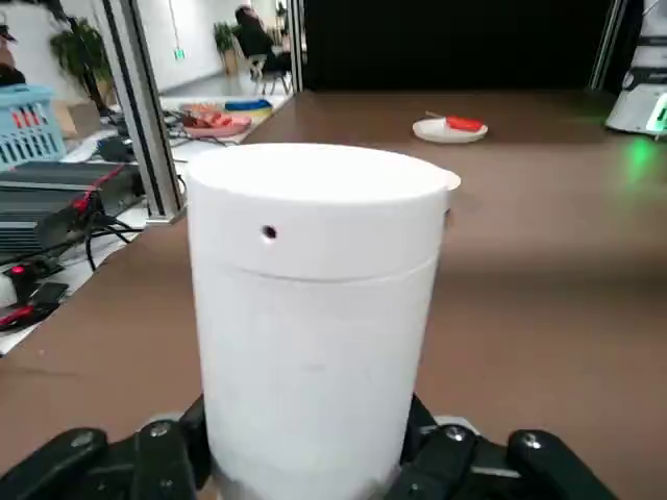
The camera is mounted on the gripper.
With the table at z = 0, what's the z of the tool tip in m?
0.15

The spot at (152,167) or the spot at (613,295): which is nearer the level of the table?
spot at (613,295)

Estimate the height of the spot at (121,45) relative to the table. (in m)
0.25

